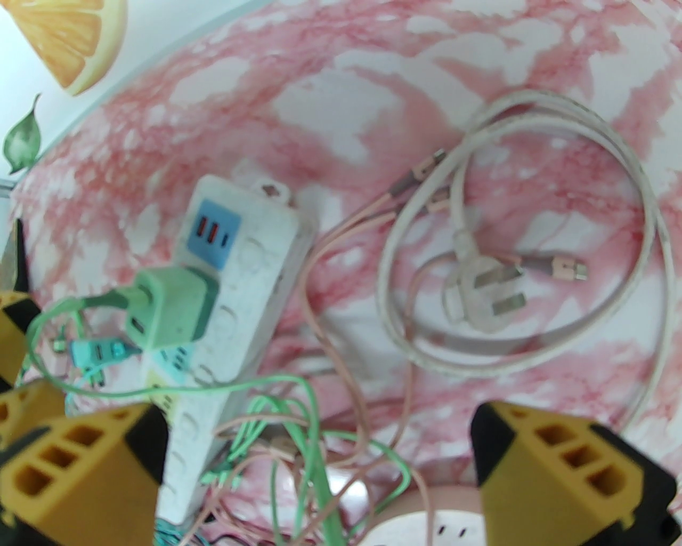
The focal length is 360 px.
Input: Compared with the jaws, is the strip at x=251, y=299 on the left or the right?
Output: Left
Input: Quick check: fingertips to the strip at x=251, y=299, along the approach axis, how far?
Output: 10.1 centimetres
